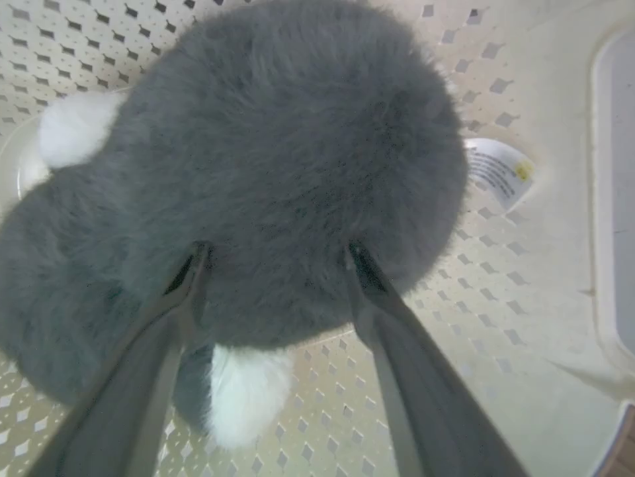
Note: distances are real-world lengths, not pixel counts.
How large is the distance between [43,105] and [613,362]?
11.43 inches

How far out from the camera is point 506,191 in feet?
0.46

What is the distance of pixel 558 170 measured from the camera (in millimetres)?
119

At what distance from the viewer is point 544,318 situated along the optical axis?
0.13m

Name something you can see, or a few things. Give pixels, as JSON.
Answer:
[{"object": "plush", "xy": [261, 153]}]

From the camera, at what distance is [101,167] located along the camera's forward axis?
0.11 metres

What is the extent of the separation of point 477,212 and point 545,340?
0.06 metres

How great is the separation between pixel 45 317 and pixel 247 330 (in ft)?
0.25

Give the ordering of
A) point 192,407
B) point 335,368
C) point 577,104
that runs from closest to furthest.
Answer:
point 577,104, point 192,407, point 335,368

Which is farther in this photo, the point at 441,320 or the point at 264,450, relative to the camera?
the point at 441,320

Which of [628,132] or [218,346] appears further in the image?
[628,132]

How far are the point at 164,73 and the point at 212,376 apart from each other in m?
0.11

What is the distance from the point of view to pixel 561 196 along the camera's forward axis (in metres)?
0.12

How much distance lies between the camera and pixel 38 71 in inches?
5.73

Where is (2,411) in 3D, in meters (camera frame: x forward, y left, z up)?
(0.149, 0.165, -0.092)

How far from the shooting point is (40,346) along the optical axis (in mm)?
114

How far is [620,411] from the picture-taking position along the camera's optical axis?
105mm

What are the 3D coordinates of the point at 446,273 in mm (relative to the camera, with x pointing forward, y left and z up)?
(182, -68, -19)
